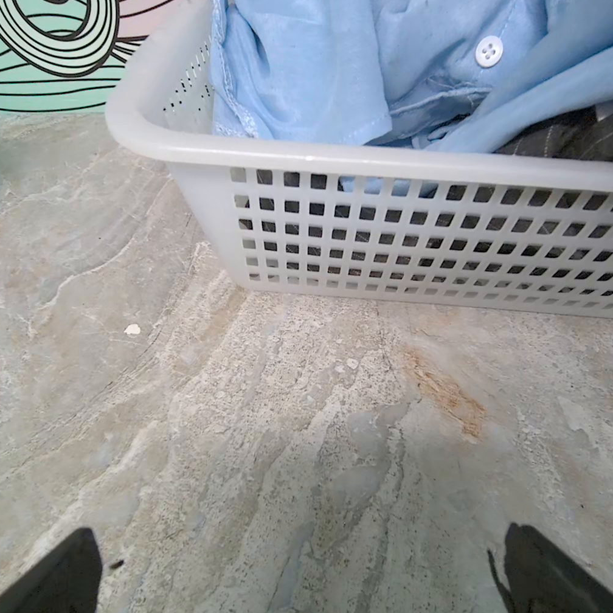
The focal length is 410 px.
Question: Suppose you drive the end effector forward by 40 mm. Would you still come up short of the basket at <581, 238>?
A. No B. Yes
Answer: B

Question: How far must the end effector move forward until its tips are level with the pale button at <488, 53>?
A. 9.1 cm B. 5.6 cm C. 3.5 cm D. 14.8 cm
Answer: D

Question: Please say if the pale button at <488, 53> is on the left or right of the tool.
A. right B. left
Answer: A

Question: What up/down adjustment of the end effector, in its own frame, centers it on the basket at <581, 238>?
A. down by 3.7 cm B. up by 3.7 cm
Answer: B

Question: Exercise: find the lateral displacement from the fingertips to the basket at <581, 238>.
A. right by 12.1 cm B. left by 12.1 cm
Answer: A

